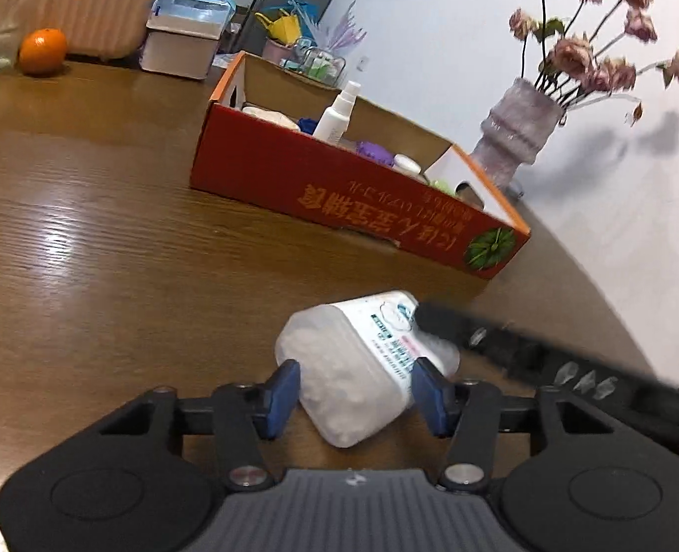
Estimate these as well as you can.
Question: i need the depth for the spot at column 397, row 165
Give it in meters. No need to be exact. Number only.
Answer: 0.48

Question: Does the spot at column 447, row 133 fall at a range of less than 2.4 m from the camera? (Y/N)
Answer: Y

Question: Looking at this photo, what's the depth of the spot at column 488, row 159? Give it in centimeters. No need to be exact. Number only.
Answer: 67

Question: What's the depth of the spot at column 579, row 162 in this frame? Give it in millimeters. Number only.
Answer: 701

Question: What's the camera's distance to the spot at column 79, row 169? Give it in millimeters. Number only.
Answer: 215

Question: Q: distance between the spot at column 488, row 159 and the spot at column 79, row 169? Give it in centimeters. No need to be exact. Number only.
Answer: 69

